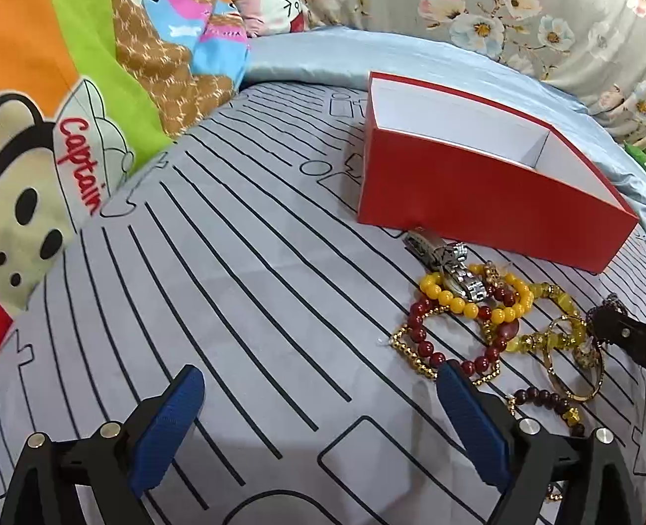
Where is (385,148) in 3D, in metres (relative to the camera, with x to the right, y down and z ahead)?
(0.034, -0.061, 0.153)

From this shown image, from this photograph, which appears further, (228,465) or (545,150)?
(545,150)

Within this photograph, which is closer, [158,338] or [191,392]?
[191,392]

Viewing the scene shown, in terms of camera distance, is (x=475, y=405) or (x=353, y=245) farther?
(x=353, y=245)

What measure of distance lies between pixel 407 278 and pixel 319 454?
4.12 inches

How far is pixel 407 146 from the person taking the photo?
0.150 meters

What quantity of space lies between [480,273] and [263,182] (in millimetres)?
161

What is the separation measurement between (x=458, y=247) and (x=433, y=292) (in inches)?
1.65

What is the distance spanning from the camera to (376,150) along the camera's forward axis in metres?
0.155

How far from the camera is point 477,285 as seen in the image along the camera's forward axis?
0.485 feet

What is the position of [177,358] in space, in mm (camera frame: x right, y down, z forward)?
(-66, 43, 122)

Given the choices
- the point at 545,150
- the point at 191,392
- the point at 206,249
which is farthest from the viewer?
the point at 545,150

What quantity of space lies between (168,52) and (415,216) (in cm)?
41.5

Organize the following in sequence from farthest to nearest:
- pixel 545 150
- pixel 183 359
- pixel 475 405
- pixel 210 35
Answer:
pixel 210 35 → pixel 545 150 → pixel 183 359 → pixel 475 405

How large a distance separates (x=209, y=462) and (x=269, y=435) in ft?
0.090

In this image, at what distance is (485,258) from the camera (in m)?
0.183

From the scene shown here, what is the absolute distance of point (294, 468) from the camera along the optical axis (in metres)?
0.096

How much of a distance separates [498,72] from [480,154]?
3.453ft

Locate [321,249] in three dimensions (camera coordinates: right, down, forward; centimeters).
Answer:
(-0.1, -0.7, 17.5)

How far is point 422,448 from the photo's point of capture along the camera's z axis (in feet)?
0.336

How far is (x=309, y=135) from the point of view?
28.2 centimetres

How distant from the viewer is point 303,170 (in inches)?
9.19

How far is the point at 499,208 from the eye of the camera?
165mm
